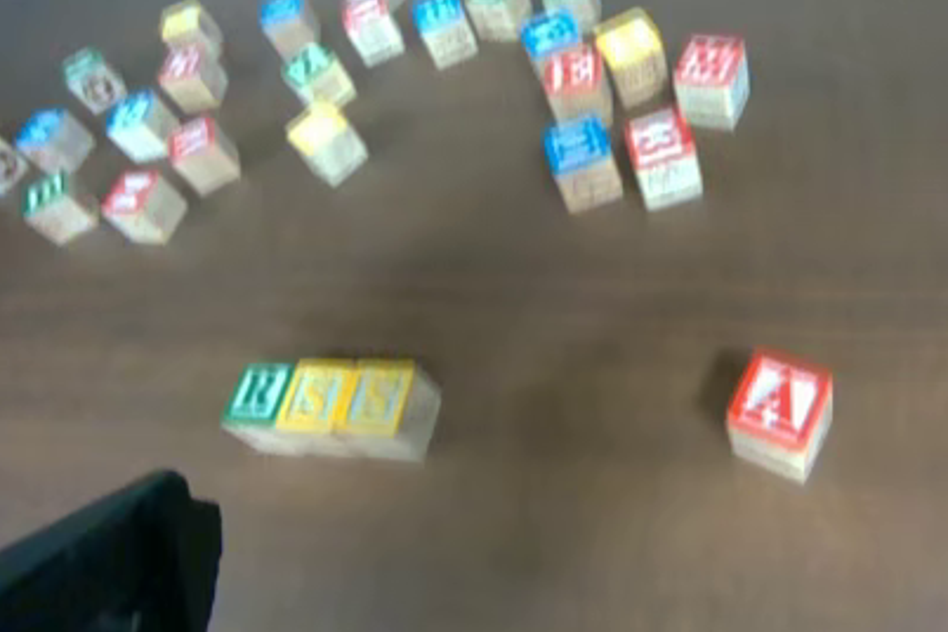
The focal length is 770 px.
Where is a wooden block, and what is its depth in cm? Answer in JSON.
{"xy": [779, 416], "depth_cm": 27.6}
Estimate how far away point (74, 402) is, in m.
0.412
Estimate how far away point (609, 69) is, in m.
0.425
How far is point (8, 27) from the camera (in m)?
0.740
